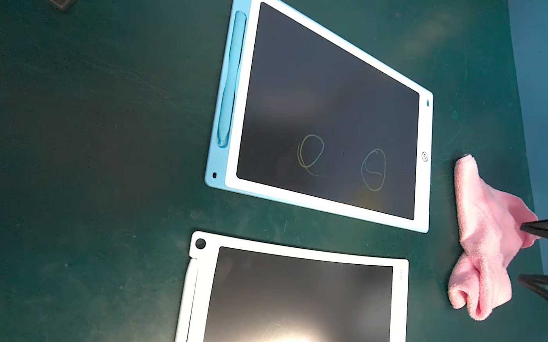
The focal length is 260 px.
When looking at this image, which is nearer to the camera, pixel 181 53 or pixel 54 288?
pixel 54 288

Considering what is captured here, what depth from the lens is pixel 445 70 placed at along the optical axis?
0.366m

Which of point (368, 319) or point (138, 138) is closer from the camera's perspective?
point (138, 138)

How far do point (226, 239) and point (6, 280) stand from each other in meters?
0.129

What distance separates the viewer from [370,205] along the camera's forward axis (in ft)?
0.928

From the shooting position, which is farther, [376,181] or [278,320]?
[376,181]

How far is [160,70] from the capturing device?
0.226 meters

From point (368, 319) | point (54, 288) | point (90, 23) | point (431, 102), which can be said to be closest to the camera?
point (54, 288)

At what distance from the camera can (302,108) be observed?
26.6cm

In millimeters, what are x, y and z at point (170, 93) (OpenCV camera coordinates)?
(-79, -56, 226)

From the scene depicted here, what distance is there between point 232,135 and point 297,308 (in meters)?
0.159

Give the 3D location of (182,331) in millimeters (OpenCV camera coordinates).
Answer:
(-68, 114, 204)

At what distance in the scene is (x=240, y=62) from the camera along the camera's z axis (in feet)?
0.818

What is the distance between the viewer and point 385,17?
329mm

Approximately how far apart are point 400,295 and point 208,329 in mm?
214

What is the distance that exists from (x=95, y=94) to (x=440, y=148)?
38.0 centimetres

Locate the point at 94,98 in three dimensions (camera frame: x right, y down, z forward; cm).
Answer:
(-12.4, -4.7, 20.8)

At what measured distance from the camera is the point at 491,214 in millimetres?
350

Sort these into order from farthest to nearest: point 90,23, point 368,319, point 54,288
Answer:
point 368,319
point 90,23
point 54,288

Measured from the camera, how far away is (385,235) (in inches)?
11.35

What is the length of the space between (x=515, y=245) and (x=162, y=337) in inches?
19.30

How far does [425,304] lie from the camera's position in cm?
29.8

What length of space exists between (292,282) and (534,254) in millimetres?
485
